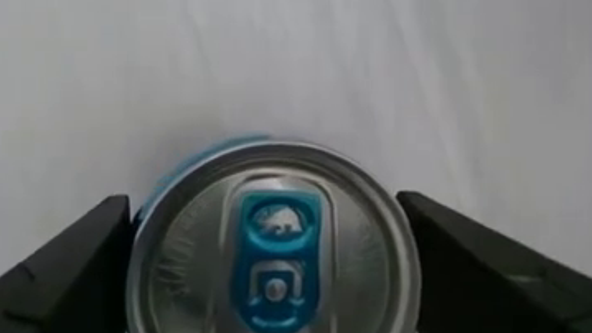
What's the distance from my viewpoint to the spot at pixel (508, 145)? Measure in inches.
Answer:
The camera is 9.6 inches from the spot at pixel (508, 145).
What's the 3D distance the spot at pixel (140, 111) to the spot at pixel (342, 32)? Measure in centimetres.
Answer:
It's about 9.3 centimetres.
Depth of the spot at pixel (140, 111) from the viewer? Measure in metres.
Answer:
Approximately 0.225 metres.
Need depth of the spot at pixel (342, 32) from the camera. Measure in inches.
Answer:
The camera is 9.1 inches from the spot at pixel (342, 32).
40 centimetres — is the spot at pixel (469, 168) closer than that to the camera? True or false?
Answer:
true
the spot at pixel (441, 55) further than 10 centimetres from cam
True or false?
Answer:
true
